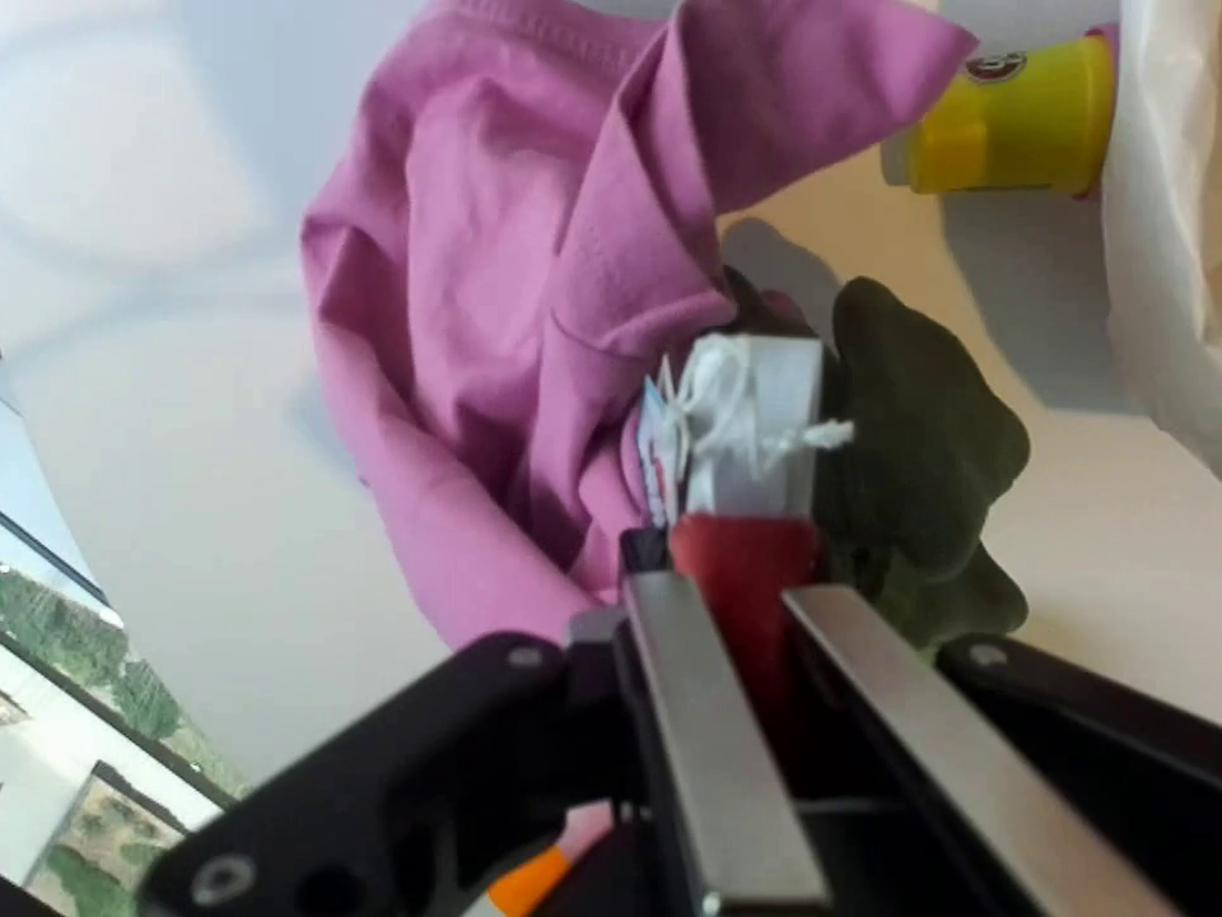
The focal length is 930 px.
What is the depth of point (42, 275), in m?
0.37
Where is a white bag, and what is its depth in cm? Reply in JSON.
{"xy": [1207, 256], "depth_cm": 21.1}
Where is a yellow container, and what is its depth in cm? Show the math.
Position in the image: (1029, 122)
Edge pixels: (999, 189), (1000, 53)
Apparent size = sqrt((1000 - 999)^2 + (189 - 53)^2) = 136 px
True size: about 3.9 cm
Distance from the camera = focal length * true size / apparent size = 930 * 3.9 / 136 = 26.7 cm
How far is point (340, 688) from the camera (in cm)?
46.7
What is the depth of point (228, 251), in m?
0.35
